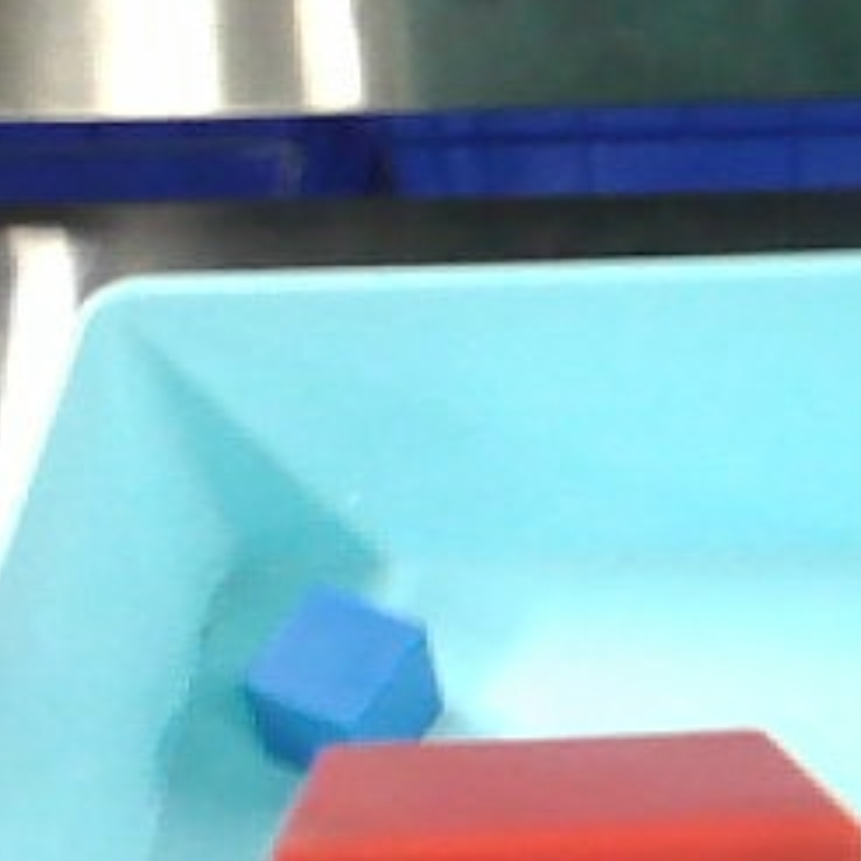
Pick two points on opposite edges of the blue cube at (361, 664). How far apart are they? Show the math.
Actual size ≈ 4.5 cm
Edge pixels: (246, 692), (429, 648)
Apparent size = √((429 - 246)² + (692 - 648)²) = 188 px
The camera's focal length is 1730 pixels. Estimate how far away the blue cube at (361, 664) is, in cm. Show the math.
Distance from the camera = focal length · actual size / apparent size = 1730 · 4.5 / 188 = 41.4 cm
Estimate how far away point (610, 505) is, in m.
0.461
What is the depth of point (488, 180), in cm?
112.4
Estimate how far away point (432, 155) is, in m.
1.116
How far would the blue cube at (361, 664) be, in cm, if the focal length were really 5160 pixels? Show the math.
Distance from the camera = focal length · actual size / apparent size = 5160 · 4.5 / 188 = 123.5 cm
